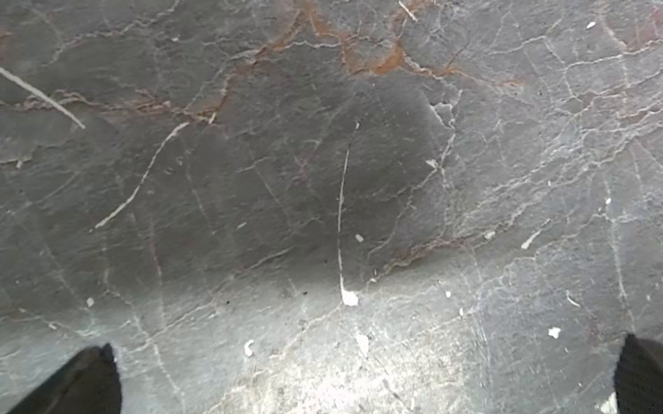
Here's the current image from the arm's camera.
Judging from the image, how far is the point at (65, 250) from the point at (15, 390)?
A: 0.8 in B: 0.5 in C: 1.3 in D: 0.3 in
C

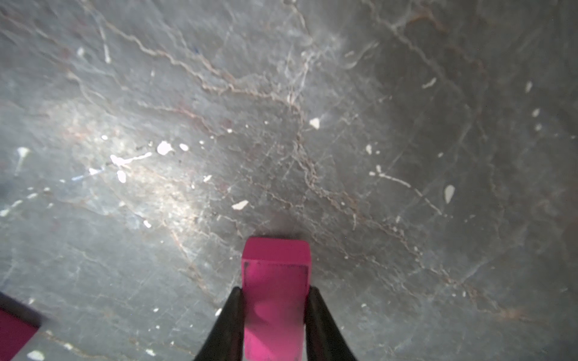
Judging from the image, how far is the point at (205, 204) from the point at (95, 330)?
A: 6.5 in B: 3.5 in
B

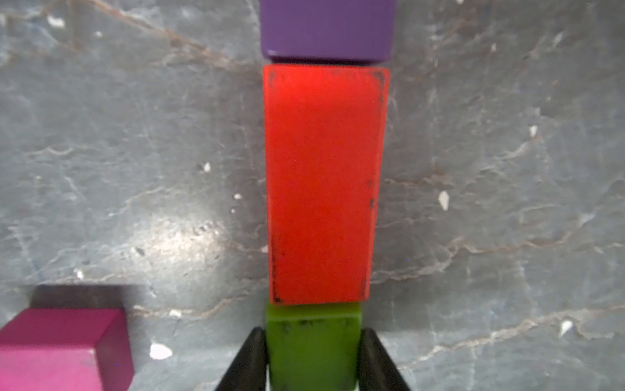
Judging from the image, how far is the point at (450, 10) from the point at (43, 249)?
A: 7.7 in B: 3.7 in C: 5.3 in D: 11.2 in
C

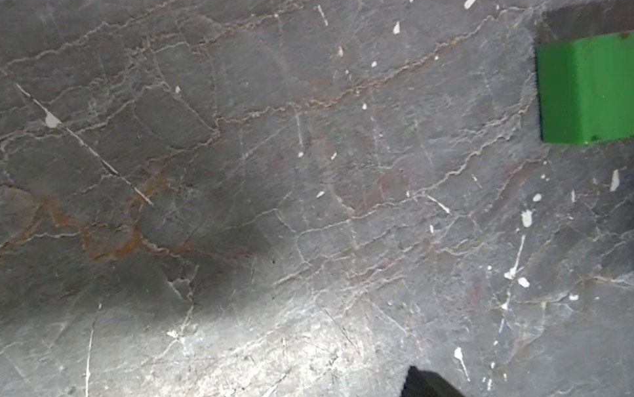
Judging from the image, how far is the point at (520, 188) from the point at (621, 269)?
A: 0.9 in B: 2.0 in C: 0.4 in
B

